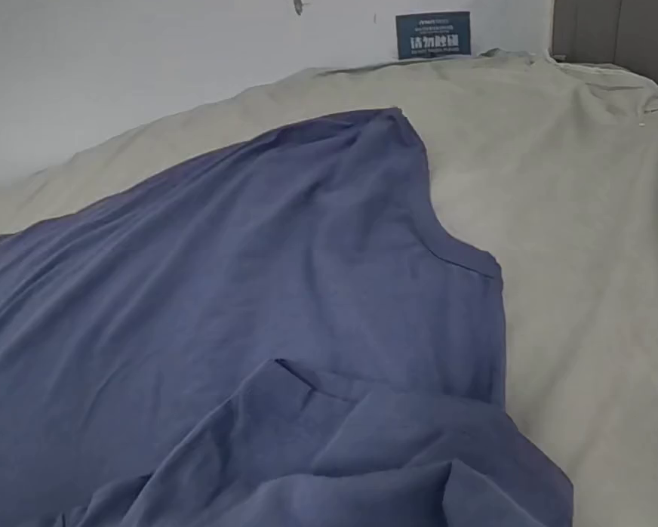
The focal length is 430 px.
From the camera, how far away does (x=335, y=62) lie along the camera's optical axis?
3.322 ft

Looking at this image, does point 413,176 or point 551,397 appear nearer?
point 551,397

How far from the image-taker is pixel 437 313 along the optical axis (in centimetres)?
23.6

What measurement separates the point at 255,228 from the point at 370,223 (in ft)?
0.293

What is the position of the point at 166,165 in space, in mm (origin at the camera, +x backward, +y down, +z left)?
(-612, -146, 242)

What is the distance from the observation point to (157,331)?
28.8 centimetres

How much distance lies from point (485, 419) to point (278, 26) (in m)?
1.045

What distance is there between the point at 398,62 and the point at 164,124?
54.2cm

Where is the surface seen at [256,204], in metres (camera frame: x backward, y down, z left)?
(-0.374, -0.051, 0.064)

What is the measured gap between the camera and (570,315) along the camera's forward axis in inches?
8.60

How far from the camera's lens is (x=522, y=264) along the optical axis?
26.1cm

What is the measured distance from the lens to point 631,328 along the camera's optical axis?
0.647ft

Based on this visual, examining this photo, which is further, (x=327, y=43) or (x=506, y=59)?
(x=327, y=43)

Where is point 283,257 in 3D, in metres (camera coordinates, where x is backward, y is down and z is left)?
(-0.310, -0.005, 0.033)

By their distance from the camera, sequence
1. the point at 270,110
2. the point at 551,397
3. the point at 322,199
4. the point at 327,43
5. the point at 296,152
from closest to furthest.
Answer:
the point at 551,397 → the point at 322,199 → the point at 296,152 → the point at 270,110 → the point at 327,43

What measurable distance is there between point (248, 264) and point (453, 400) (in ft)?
0.600

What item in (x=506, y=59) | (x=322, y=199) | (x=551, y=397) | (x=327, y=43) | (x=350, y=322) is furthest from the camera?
(x=327, y=43)

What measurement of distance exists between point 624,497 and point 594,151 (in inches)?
13.49

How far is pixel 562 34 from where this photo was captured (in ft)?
2.498

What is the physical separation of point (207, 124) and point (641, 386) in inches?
30.24

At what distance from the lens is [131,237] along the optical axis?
0.376 metres

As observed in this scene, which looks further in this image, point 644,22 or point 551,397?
point 644,22

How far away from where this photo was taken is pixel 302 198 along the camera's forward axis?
0.359 meters
